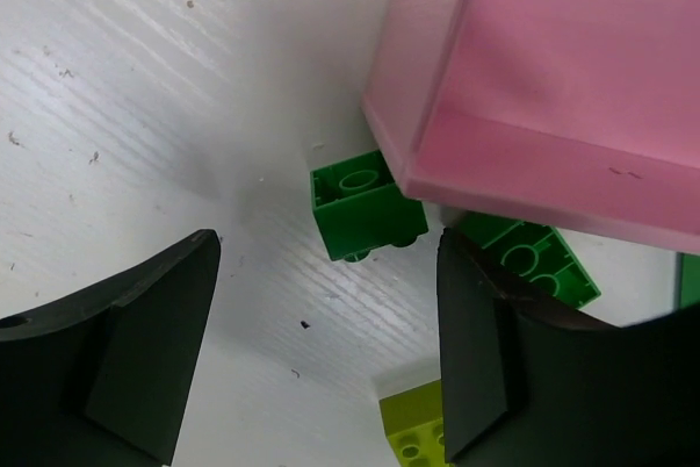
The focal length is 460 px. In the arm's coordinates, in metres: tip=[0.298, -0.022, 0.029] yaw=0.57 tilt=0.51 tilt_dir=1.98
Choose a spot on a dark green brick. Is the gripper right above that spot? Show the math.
Dark green brick: at (366, 214)
Spot straight below the gripper: (307, 218)
Offset right in the picture ≈ 0.016 m
Offset up in the picture ≈ 0.016 m
Picture right, in the arm's axes = (cos(yaw), sin(yaw)) = (cos(0.57), sin(0.57)) = (0.842, 0.540)
Picture up, in the arm's axes = (-sin(yaw), cos(yaw)) = (-0.540, 0.842)
Move = offset right × picture right + offset up × picture up = 0.016 × (0.842, 0.540) + 0.016 × (-0.540, 0.842) = (0.005, 0.022) m
Goal = tip + move = (0.298, -0.022) + (0.005, 0.022) = (0.303, 0.000) m
Distance to move = √(0.005² + 0.022²) = 0.023 m
Lined up (within 0.02 m)? 0.023 ≥ 0.02, so no
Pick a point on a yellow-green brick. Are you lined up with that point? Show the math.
Yellow-green brick: at (416, 433)
Spot straight below the gripper: (307, 218)
Offset right in the picture ≈ 0.044 m
Offset up in the picture ≈ -0.092 m
Picture right, in the arm's axes = (cos(yaw), sin(yaw)) = (cos(0.57), sin(0.57)) = (0.842, 0.540)
Picture up, in the arm's axes = (-sin(yaw), cos(yaw)) = (-0.540, 0.842)
Move = offset right × picture right + offset up × picture up = 0.044 × (0.842, 0.540) + (-0.092) × (-0.540, 0.842) = (0.087, -0.054) m
Goal = tip + move = (0.298, -0.022) + (0.087, -0.054) = (0.385, -0.076) m
Distance to move = √(0.087² + (-0.054)²) = 0.102 m
Lined up (within 0.02 m)? 0.102 ≥ 0.02, so no
